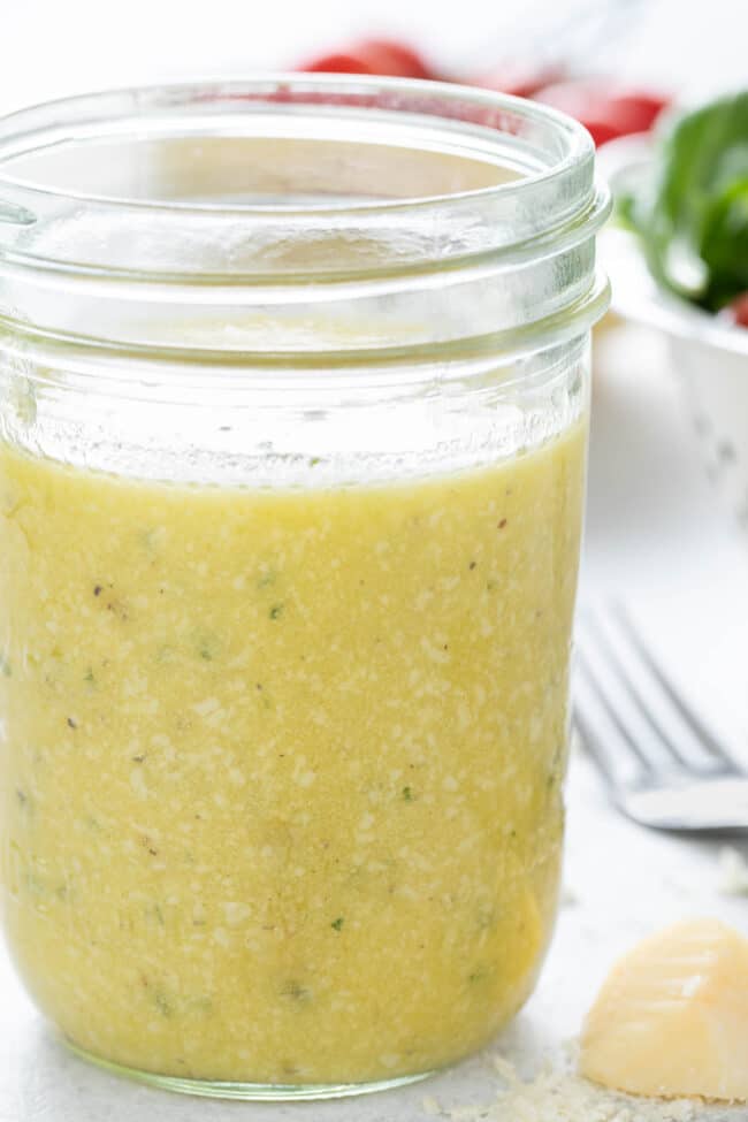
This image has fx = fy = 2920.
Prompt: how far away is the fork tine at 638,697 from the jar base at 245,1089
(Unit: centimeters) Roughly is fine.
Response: 13cm

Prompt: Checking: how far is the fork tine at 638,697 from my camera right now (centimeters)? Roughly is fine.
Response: 51cm

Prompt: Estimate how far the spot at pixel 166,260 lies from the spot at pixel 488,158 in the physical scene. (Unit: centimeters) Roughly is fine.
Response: 7cm

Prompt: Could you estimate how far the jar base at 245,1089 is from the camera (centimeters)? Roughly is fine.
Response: 41cm

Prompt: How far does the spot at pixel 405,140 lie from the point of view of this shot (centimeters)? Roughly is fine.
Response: 44cm

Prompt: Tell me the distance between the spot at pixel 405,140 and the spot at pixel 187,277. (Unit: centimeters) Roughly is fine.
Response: 7cm

